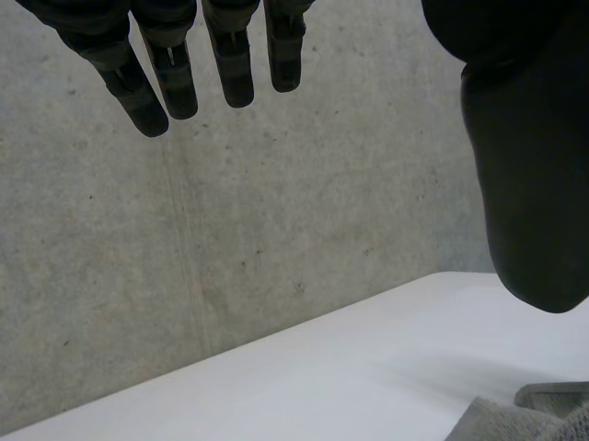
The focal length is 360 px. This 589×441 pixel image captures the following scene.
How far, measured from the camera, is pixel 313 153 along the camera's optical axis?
31.83 inches

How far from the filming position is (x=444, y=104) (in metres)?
1.046

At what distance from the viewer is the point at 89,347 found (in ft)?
1.858

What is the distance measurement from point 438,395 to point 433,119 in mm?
822

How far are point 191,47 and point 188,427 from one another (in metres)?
0.637

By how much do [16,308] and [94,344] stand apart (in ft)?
0.400

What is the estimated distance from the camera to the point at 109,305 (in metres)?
0.585

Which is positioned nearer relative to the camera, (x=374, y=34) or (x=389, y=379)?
(x=389, y=379)

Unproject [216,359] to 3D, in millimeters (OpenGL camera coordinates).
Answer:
(-141, -244, -644)

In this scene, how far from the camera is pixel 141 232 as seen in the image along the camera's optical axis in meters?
0.617

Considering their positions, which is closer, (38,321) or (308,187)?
(38,321)

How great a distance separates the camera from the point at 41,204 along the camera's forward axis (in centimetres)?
54.8

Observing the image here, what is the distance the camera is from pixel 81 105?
1.915 feet

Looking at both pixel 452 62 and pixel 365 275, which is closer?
pixel 365 275

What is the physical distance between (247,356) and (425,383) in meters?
0.316

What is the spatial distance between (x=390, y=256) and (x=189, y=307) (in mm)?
506

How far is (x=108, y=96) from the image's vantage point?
60.5 cm

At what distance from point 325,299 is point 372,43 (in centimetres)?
65.1

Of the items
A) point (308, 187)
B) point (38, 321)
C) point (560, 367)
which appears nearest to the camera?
point (560, 367)

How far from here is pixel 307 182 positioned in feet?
2.613

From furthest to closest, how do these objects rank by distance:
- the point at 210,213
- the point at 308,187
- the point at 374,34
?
the point at 374,34 → the point at 308,187 → the point at 210,213

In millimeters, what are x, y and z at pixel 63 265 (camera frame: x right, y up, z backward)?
(-360, -65, -557)

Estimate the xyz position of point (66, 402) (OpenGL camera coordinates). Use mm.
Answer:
(-349, -274, -546)
